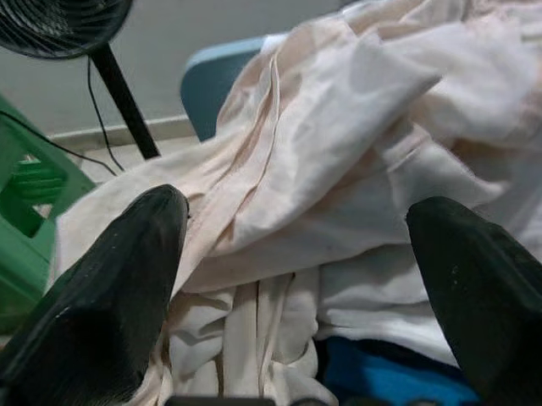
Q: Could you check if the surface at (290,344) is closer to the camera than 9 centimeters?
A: No.
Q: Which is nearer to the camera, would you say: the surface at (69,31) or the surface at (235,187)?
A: It's the surface at (235,187).
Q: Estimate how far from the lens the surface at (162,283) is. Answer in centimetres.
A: I'd estimate 7.9 centimeters.
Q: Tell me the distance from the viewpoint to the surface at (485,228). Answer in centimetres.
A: The surface at (485,228) sits about 7.6 centimeters away.
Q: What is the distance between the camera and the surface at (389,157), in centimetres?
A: 9.9 centimeters.
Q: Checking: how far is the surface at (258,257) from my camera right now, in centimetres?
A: 12.6 centimeters, roughly.
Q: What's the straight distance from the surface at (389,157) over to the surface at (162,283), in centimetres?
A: Looks like 7.1 centimeters.
